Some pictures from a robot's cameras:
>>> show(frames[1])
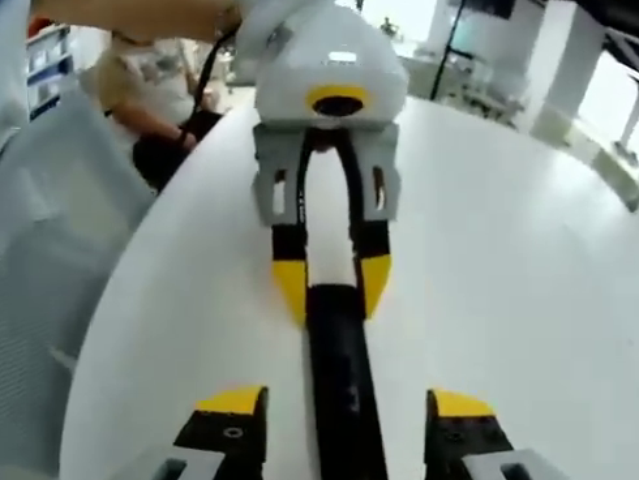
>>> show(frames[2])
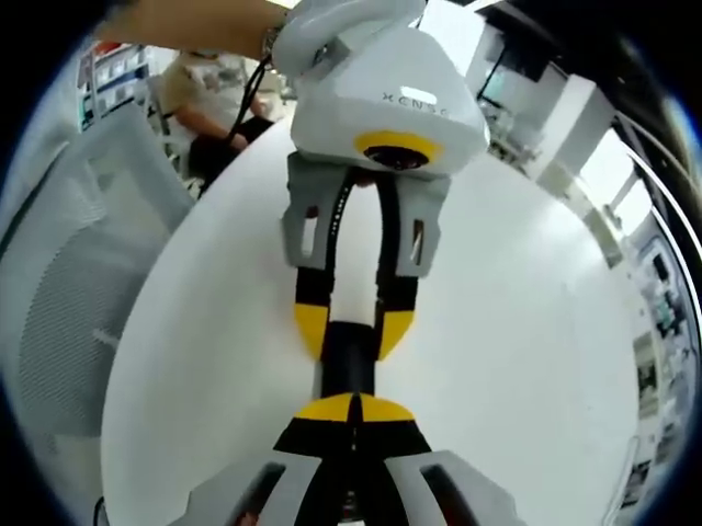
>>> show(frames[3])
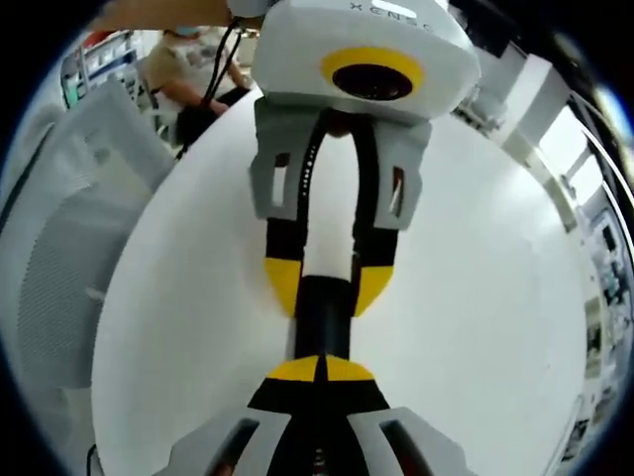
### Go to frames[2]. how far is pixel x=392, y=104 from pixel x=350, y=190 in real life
It's about 8.2 cm.

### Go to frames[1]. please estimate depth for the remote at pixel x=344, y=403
It's about 14.1 cm away.

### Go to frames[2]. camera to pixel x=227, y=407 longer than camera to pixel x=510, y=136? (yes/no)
no

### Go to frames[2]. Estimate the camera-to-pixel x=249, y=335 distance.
Pixel x=249, y=335 sits about 16.5 cm away.

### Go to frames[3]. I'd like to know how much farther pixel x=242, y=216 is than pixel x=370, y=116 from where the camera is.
Just about 9.6 cm.

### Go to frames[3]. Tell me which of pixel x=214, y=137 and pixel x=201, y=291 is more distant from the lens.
Pixel x=214, y=137 is more distant.

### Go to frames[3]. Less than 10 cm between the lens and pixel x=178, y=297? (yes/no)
no

